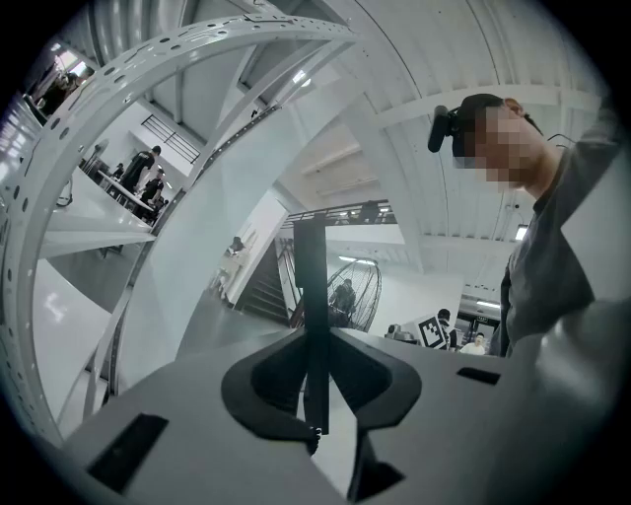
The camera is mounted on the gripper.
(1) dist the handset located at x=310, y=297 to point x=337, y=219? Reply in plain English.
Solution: As the crow flies, the handset located at x=310, y=297 to point x=337, y=219 is 4.11 m.
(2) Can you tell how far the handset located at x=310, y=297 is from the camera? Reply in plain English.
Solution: The image puts the handset located at x=310, y=297 at a depth of 0.10 m.
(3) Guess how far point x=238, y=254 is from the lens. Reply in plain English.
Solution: The image puts point x=238, y=254 at a depth of 2.64 m.
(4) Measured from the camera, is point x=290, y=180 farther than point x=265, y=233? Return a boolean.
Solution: true
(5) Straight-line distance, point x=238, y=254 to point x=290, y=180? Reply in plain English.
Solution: From point x=238, y=254 to point x=290, y=180 it is 3.97 m.
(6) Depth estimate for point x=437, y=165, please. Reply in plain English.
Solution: The estimated depth of point x=437, y=165 from the camera is 1.20 m.
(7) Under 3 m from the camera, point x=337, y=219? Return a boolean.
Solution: false
